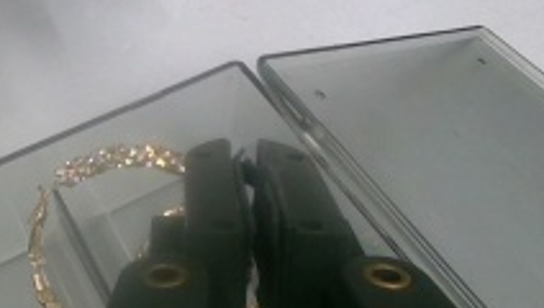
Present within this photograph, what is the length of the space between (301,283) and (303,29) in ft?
0.568

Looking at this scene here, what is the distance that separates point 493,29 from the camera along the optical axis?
0.249 meters

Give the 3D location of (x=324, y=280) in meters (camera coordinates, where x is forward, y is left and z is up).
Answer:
(0.076, -0.007, -0.017)

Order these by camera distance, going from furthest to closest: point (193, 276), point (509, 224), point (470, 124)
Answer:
point (470, 124) → point (509, 224) → point (193, 276)

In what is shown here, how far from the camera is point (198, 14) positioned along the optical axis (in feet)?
0.767

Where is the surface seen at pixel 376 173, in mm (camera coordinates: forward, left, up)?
(196, -35, -7)

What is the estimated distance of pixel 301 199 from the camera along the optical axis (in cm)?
8.6

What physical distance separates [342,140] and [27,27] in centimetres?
13.4

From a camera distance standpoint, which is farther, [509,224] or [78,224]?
[509,224]

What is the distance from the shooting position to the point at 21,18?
0.221 m

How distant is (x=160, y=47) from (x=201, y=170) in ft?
0.447

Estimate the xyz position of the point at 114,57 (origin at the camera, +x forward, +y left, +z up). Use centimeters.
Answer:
(21.4, 6.2, 3.8)

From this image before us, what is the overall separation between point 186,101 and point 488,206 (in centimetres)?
10.7

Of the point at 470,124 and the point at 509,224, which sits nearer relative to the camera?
the point at 509,224

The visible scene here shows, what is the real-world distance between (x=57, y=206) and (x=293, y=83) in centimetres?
9.9

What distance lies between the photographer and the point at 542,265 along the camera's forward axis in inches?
7.21

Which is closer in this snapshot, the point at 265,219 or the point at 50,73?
the point at 265,219

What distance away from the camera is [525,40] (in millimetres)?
246

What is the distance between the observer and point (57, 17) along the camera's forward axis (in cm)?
22.4

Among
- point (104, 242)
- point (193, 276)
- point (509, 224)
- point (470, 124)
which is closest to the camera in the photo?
point (193, 276)

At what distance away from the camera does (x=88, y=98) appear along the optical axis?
200 millimetres

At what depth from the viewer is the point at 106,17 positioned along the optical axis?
8.93 inches
